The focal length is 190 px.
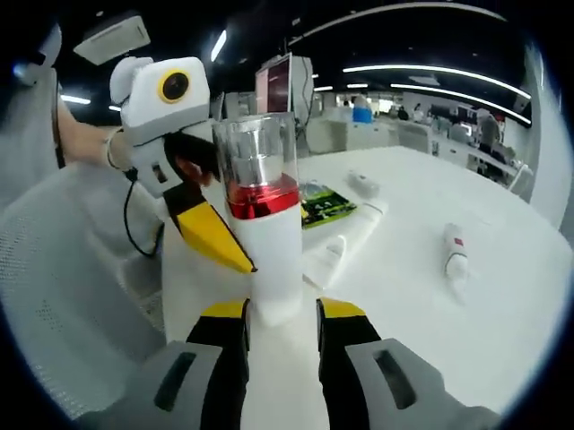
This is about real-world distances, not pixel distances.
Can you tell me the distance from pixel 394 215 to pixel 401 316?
203mm

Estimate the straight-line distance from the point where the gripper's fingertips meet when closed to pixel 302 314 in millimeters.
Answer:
53

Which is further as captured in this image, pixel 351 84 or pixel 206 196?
pixel 351 84

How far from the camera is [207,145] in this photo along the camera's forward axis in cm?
14.3

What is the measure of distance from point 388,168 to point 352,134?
2.481 m

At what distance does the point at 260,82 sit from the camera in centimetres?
67.9

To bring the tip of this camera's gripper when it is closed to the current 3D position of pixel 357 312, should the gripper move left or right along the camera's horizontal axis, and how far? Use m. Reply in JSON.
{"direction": "right", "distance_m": 0.026}

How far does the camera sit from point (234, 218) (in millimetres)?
97

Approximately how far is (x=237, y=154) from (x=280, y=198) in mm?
29

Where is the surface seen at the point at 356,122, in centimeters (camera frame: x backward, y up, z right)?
(-253.4, 146.2, 112.9)

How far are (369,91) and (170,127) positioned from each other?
5.665 m

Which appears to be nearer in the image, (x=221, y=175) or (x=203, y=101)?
(x=221, y=175)

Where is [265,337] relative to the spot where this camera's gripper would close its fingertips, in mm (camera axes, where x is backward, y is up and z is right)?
(-17, -52, -27)

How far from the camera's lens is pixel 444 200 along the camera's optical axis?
0.335 meters

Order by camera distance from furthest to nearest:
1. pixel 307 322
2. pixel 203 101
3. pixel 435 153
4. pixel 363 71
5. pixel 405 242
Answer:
1. pixel 363 71
2. pixel 435 153
3. pixel 405 242
4. pixel 307 322
5. pixel 203 101

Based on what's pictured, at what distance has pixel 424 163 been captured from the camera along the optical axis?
617mm

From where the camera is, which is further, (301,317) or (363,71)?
(363,71)

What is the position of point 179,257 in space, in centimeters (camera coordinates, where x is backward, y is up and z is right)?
(-24.5, -6.0, -15.2)

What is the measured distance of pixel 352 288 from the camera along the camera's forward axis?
0.603ft

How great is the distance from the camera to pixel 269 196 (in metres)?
0.090

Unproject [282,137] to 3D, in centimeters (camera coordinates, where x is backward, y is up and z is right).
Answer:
(-8.3, 3.7, -0.1)

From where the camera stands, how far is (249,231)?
0.097m

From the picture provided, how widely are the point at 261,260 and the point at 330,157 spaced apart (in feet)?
2.067

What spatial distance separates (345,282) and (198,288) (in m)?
0.168

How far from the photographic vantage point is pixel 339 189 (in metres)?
0.403

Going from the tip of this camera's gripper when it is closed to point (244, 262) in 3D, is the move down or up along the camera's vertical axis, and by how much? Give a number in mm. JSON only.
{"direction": "up", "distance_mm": 30}

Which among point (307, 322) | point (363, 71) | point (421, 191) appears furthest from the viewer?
point (363, 71)
